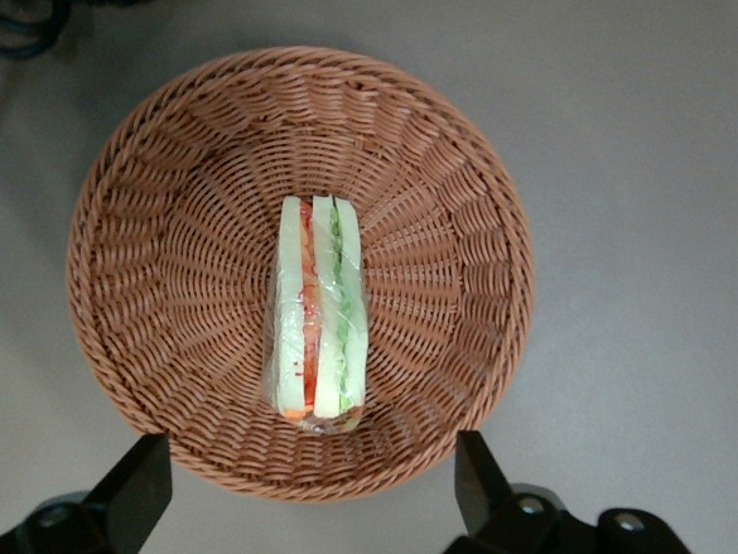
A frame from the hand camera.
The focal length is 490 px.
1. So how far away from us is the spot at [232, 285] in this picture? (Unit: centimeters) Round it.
Depth: 35 cm.
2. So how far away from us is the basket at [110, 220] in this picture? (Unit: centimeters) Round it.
Depth: 31 cm.
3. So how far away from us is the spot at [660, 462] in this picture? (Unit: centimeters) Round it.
Depth: 38 cm.
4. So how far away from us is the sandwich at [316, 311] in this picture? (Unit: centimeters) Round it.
Depth: 27 cm.
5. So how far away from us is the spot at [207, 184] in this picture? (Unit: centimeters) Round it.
Depth: 34 cm.
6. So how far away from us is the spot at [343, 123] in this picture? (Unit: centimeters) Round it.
Depth: 33 cm.
